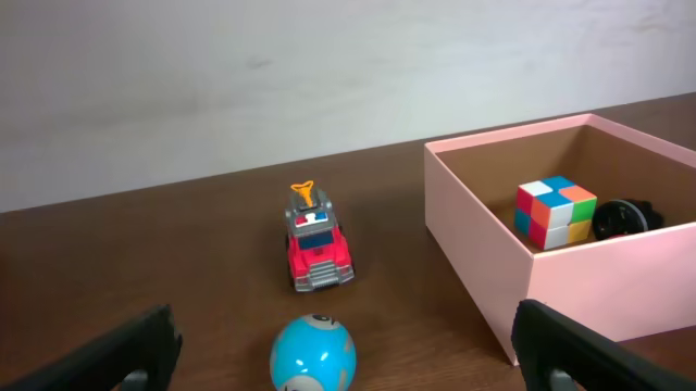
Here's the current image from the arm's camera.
Q1. Which direction, left or right in the image, do you nudge the truck to move it nearer the colourful cube at (555, 212)?
A1. right

Q2. If the blue ball started tipping sideways toward the colourful cube at (555, 212), which side of the blue ball, left or right as the camera sees it, would need a brace?
A2. right

Q3. Would the colourful cube at (555, 212) need a longer hook than the blue ball to pull it in to the camera?
A3. yes

Q4. Were the two exactly the same model, which would appear bigger in this gripper's view, the colourful cube at (555, 212) or the blue ball?
A4. the blue ball

